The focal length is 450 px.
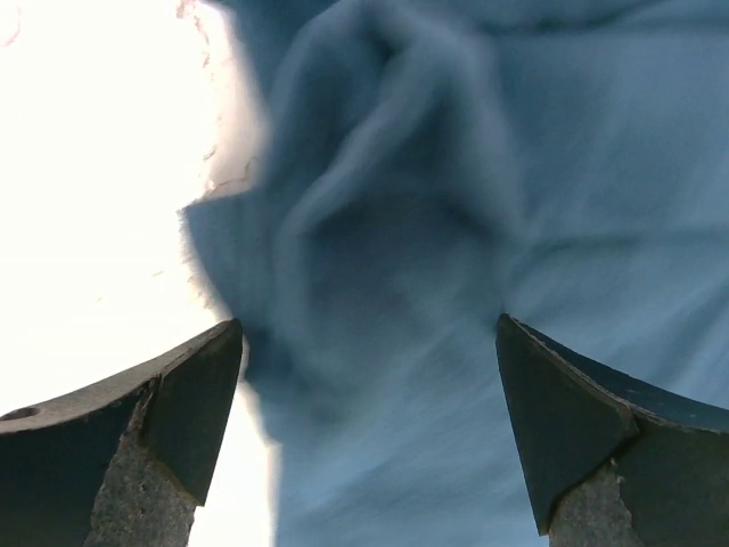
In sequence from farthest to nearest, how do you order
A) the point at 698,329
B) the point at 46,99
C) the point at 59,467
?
1. the point at 698,329
2. the point at 46,99
3. the point at 59,467

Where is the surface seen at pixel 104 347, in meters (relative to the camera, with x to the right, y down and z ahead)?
(-0.095, 0.026, 0.158)

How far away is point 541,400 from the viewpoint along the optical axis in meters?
0.110

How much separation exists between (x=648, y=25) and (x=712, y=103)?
3.7 centimetres

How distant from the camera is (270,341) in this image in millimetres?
162

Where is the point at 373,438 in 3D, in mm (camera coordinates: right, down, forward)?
(1, 68, 186)

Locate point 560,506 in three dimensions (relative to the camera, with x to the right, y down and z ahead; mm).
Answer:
(43, 52, 100)

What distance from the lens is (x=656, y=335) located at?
0.185 m

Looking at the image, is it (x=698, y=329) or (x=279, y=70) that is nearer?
(x=279, y=70)

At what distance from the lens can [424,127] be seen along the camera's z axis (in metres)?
0.139

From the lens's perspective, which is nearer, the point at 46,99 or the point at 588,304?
the point at 46,99

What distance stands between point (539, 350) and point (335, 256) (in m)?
0.072

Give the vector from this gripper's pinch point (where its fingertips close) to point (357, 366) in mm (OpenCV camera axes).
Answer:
(-4, 16, 19)

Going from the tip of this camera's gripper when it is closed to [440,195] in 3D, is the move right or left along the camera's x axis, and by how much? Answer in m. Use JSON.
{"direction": "right", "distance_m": 0.025}

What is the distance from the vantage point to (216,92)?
0.442 feet

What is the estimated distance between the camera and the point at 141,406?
86 mm

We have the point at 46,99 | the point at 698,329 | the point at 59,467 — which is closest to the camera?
the point at 59,467

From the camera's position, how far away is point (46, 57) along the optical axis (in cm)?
12.6

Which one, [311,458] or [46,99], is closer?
[46,99]

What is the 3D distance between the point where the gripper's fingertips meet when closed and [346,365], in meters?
0.025

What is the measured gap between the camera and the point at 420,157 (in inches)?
5.67

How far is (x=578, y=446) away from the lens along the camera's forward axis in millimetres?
91

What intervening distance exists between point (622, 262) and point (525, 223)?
0.146 feet

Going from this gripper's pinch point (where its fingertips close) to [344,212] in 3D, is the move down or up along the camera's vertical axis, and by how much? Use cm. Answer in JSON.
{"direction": "up", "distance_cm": 3.9}

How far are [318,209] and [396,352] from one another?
6.3cm
